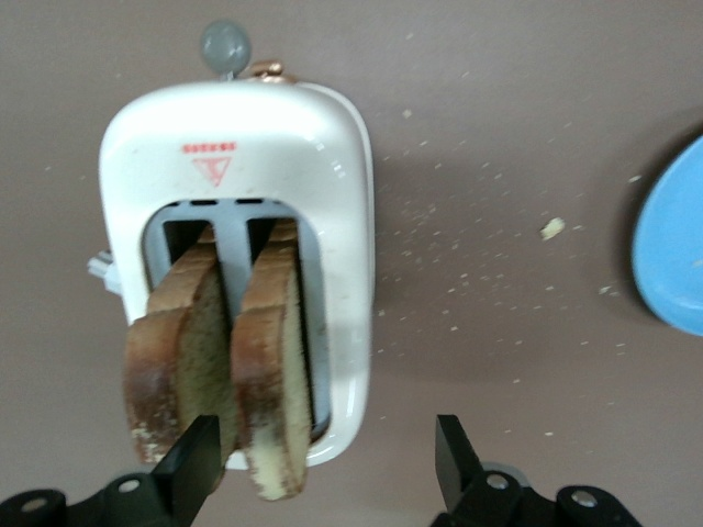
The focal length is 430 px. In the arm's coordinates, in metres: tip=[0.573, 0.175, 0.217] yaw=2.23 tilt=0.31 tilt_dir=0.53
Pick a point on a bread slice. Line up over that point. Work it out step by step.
Bread slice: pixel (269, 378)
Where the gripper would land: (339, 342)
Error right in the picture ≈ -0.021 m
Error up in the picture ≈ 0.023 m, after correcting for the viewing angle (in raw pixels, the point is below the landing spot)
Picture right, in the arm's axes = (cos(yaw), sin(yaw)) = (cos(2.23), sin(2.23)) = (-0.612, 0.790)
Picture up, in the arm's axes = (-sin(yaw), cos(yaw)) = (-0.790, -0.612)
Move = error right × picture right + error up × picture up = -0.021 × (-0.612, 0.790) + 0.023 × (-0.790, -0.612) = (-0.005, -0.031) m
Target = tip + move = (0.573, 0.175) + (-0.005, -0.031) = (0.568, 0.144) m
Distance to move = √((-0.005)² + (-0.031)²) = 0.031 m
Already lined up (within 0.02 m)? 0.031 ≥ 0.02, so no
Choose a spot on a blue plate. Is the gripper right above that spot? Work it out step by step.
Blue plate: pixel (667, 251)
Where the gripper would land: (339, 342)
Error right in the picture ≈ 0.269 m
Error up in the picture ≈ -0.011 m, after correcting for the viewing angle (in raw pixels, the point is above the landing spot)
Picture right, in the arm's axes = (cos(yaw), sin(yaw)) = (cos(2.23), sin(2.23)) = (-0.612, 0.790)
Picture up, in the arm's axes = (-sin(yaw), cos(yaw)) = (-0.790, -0.612)
Move = error right × picture right + error up × picture up = 0.269 × (-0.612, 0.790) + (-0.011) × (-0.790, -0.612) = (-0.156, 0.219) m
Target = tip + move = (0.573, 0.175) + (-0.156, 0.219) = (0.417, 0.394) m
Distance to move = √((-0.156)² + 0.219²) = 0.269 m
Lined up (within 0.02 m)? 0.269 ≥ 0.02, so no
